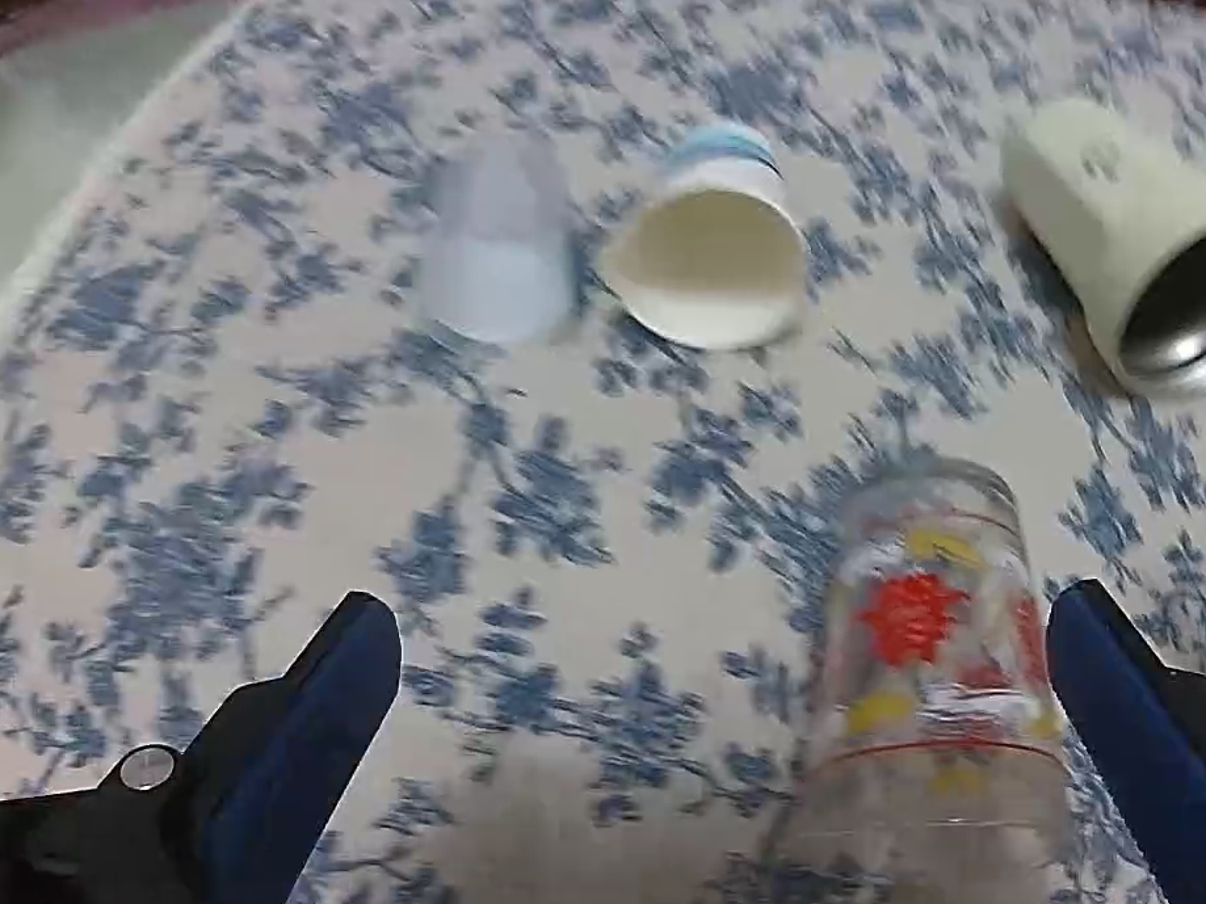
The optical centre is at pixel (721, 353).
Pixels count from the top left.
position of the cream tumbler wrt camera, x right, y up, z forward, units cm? (15.4, 4.2, 26.1)
